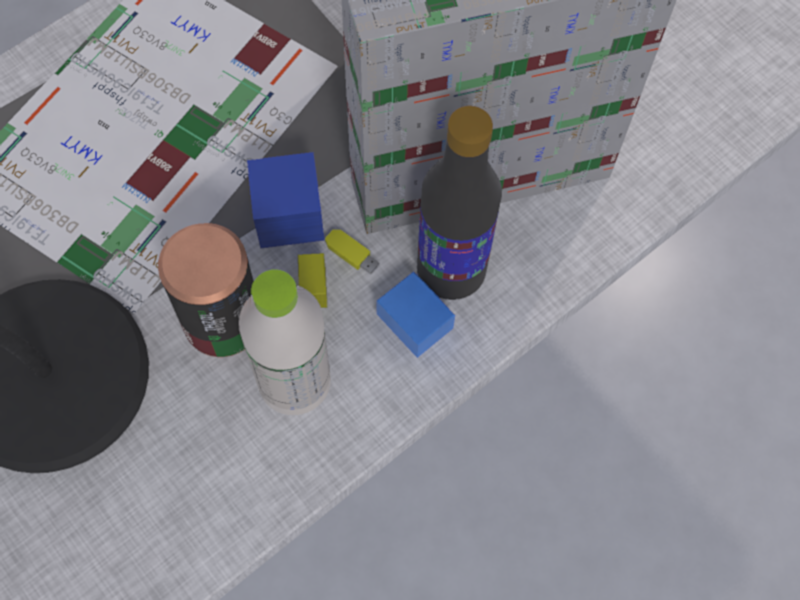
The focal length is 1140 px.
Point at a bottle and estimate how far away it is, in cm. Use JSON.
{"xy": [286, 344], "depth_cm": 79.1}
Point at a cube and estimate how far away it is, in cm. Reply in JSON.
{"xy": [285, 200], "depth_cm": 93.3}
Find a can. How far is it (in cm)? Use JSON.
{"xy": [207, 286], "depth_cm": 83.1}
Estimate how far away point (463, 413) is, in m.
1.573
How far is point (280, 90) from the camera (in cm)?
103.9
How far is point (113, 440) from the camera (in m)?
0.900
